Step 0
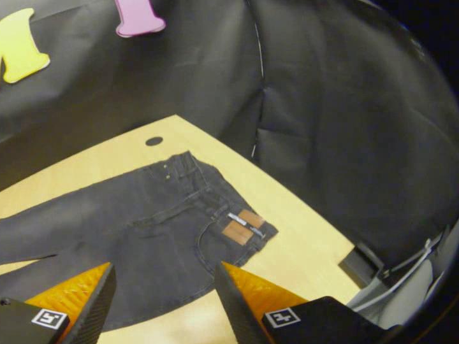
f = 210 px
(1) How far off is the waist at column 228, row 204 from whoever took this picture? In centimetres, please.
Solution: 35.7 cm
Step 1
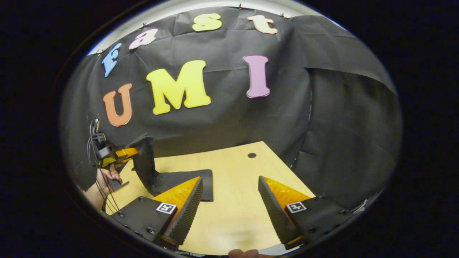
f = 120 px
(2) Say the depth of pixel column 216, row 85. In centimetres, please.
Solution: 60.3 cm
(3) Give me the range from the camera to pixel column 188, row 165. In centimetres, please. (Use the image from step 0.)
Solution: 44.7 cm
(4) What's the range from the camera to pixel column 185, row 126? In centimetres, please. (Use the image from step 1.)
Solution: 66.6 cm
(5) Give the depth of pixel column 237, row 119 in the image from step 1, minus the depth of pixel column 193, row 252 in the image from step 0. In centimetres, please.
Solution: 42.1 cm
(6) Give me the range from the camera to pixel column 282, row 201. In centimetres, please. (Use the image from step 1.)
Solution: 7.8 cm
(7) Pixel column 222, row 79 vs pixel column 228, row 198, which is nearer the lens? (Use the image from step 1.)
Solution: Pixel column 228, row 198
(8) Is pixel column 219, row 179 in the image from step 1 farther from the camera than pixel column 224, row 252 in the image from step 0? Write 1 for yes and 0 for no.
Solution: 1
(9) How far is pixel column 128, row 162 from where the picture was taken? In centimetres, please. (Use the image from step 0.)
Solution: 46.4 cm
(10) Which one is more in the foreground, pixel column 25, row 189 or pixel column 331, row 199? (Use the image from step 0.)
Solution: Pixel column 25, row 189
